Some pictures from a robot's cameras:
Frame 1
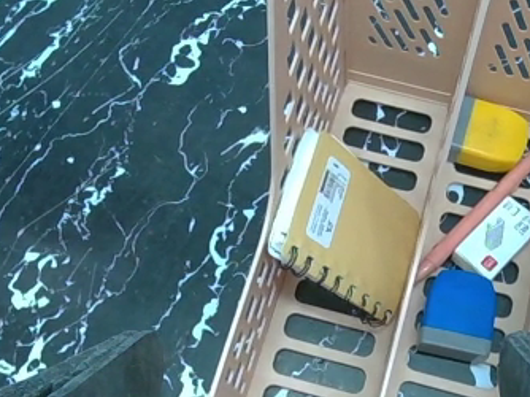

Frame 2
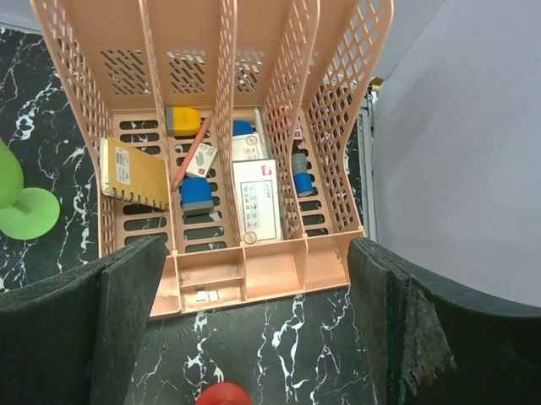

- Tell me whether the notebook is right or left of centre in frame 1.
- Right
